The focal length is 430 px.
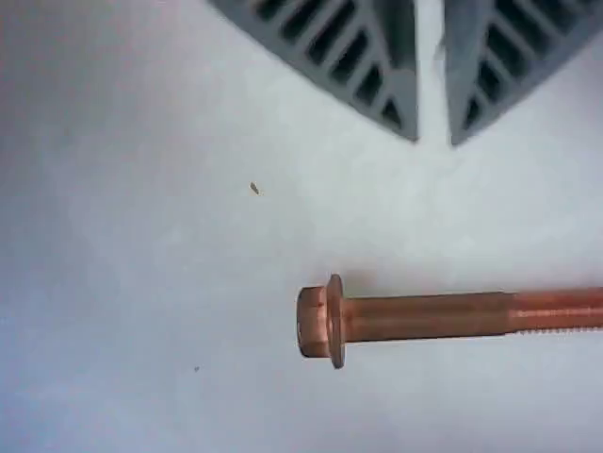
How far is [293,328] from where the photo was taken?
0.546ft

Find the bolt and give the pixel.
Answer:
(424, 316)
